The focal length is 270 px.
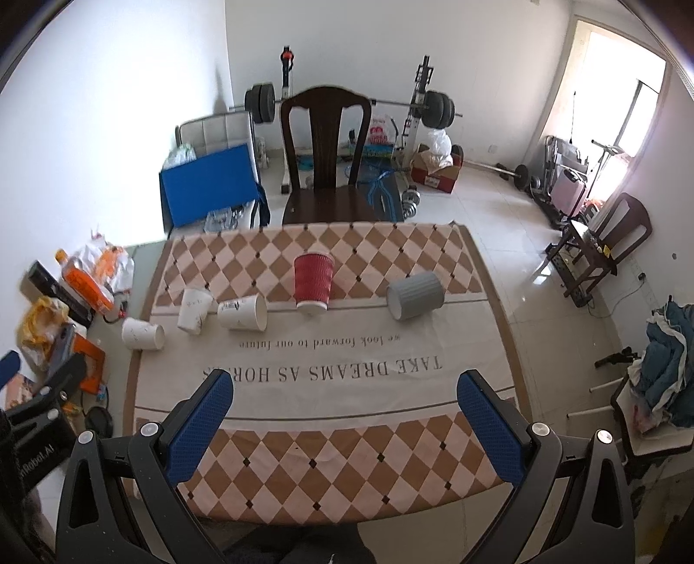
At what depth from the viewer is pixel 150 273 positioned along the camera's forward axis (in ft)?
1.970

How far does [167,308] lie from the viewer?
54.9cm

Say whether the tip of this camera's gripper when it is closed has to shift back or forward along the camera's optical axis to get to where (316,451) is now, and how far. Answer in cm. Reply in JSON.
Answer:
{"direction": "forward", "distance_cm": 29.0}

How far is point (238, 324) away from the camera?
1.633ft

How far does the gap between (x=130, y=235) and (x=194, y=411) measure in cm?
106.8

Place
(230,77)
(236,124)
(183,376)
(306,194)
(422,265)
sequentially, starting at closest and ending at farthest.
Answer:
(183,376), (422,265), (236,124), (306,194), (230,77)

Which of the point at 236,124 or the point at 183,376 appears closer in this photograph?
the point at 183,376

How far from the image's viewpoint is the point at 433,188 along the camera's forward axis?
6.879ft

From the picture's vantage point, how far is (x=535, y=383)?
1197 millimetres

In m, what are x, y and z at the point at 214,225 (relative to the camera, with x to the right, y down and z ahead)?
(-0.587, -0.315, 1.076)

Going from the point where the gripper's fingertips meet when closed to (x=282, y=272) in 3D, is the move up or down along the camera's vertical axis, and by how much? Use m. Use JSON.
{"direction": "up", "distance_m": 0.090}

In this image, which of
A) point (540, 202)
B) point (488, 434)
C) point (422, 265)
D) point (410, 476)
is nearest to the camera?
point (488, 434)

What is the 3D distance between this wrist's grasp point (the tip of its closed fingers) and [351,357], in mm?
403

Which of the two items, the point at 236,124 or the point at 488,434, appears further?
the point at 236,124

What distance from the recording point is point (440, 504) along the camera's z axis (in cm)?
36.5

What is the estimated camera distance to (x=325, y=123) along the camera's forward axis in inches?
42.24

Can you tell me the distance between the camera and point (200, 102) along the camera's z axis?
1171 millimetres

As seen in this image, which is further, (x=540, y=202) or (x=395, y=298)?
(x=540, y=202)

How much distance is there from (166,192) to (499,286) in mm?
1978

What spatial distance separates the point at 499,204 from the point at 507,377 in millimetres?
2162

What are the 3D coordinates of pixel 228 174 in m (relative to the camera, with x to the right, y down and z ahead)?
(-0.542, -0.563, 1.071)

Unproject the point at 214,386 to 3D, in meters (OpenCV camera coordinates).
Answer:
(-0.054, 0.038, 0.098)

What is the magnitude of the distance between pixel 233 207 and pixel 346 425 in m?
1.094

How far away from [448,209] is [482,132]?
111.0 cm

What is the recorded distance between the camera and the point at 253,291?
0.590 metres

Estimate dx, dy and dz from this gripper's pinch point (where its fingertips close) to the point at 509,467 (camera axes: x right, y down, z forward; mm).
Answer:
(54, 22, -65)

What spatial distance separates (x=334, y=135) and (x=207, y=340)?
3.562ft
